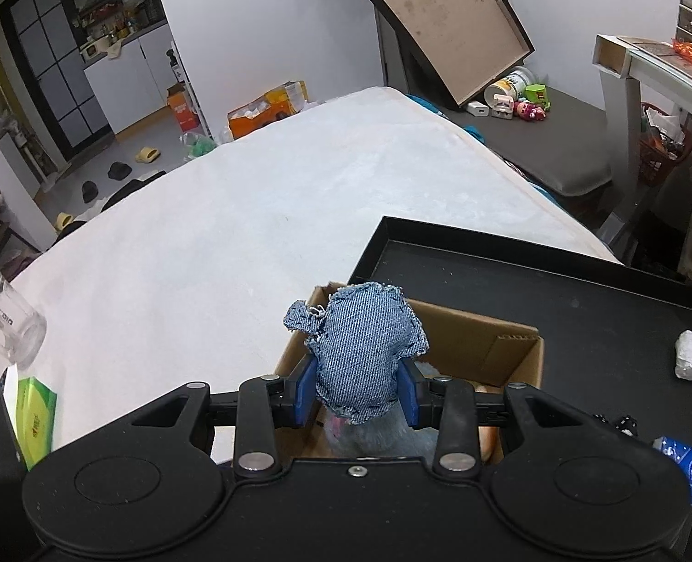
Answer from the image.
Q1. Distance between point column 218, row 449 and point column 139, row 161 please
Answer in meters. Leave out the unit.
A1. 2.088

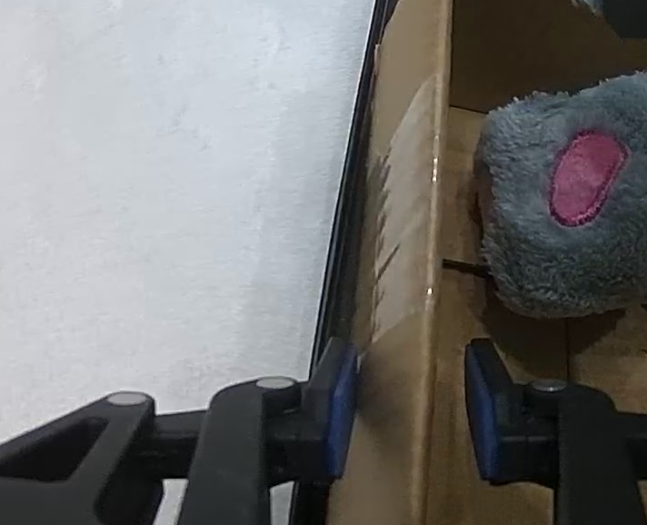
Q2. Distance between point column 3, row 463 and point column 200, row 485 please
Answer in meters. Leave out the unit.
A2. 0.030

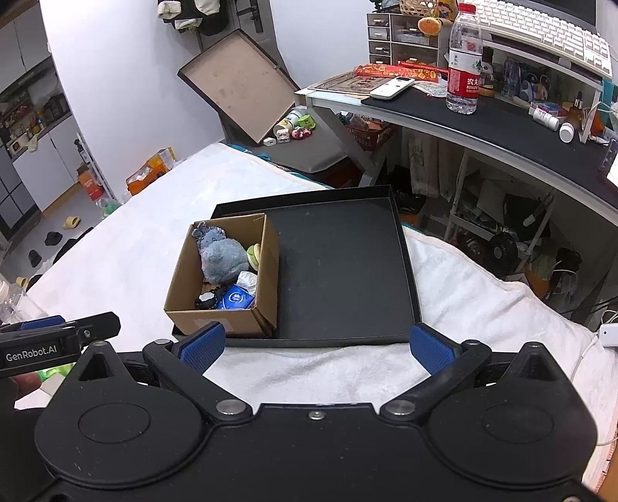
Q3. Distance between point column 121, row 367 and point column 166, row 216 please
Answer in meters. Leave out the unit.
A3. 0.776

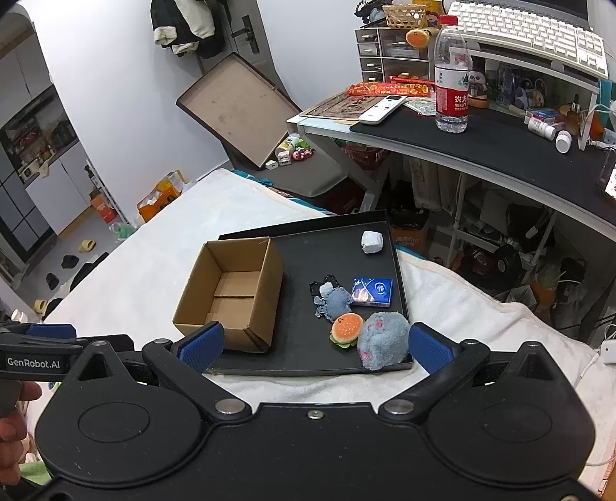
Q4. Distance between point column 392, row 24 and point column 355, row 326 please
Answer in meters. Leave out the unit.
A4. 0.718

